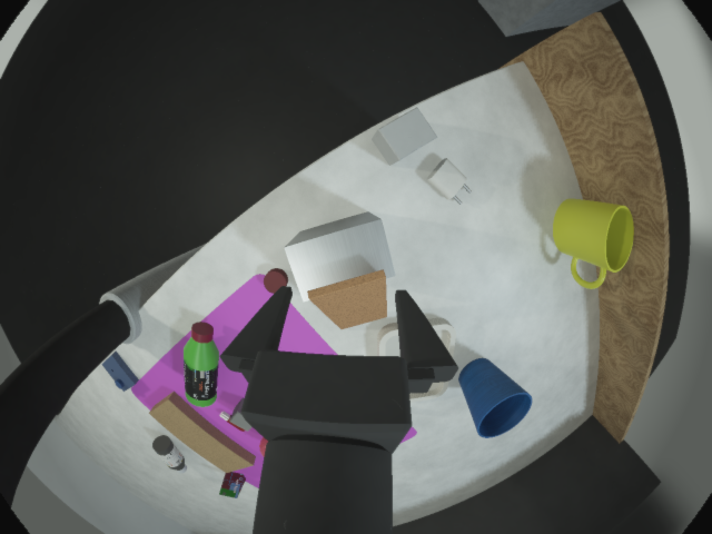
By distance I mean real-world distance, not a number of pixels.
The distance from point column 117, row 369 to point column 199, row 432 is 0.194 metres.
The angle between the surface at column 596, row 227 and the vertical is 0 deg.
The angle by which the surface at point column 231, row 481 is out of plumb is 0 deg.
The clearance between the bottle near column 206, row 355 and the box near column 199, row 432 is 0.067 metres.
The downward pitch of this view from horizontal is 74 deg.
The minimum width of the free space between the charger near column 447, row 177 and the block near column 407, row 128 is 0.028 metres.
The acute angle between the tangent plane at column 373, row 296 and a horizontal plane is 50 deg.
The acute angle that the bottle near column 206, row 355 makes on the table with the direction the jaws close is 72 deg.
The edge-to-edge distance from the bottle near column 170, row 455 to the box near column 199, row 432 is 0.055 metres.
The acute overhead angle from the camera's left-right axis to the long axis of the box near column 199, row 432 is 55 deg.
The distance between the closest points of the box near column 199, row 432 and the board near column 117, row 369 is 0.056 metres.
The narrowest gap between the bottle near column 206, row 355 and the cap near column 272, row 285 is 0.095 metres.
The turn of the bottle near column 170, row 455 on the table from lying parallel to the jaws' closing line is 84 deg.
